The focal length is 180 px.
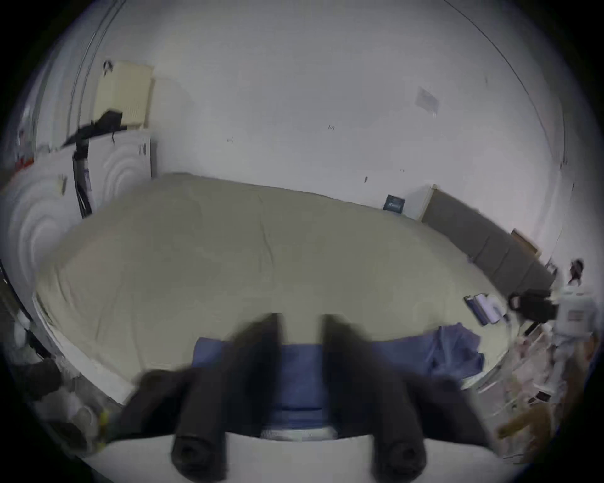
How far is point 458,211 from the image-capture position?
893mm

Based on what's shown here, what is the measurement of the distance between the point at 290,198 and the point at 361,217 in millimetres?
413

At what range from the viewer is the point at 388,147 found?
107.0 cm

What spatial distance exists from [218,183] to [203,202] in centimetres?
33.8

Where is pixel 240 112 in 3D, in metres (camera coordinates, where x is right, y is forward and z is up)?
(-0.398, 0.912, 0.843)

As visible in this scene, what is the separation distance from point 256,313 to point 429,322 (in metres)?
0.468

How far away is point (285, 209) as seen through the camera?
823 millimetres

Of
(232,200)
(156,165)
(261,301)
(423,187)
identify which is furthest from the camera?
(423,187)

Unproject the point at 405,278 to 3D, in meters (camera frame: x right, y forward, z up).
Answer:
(0.359, 0.547, -0.127)

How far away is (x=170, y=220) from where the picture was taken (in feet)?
1.742

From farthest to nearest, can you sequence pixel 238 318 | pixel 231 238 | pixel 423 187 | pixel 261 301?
1. pixel 423 187
2. pixel 231 238
3. pixel 261 301
4. pixel 238 318

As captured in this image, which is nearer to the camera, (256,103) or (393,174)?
(256,103)

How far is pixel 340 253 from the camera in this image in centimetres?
59.4

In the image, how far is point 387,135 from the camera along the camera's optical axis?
40.41 inches

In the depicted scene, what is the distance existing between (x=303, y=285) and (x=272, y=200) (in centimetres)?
58.5

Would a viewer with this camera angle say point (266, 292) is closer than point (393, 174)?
Yes

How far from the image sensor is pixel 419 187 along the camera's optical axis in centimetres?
123.3

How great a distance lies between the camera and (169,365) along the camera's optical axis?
0.196 m

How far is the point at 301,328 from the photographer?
1.092 ft

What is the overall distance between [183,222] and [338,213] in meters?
0.731

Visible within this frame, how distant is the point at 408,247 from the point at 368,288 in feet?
1.495

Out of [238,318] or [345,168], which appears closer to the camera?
[238,318]

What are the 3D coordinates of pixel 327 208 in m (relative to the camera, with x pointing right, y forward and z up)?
(0.141, 0.966, 0.185)
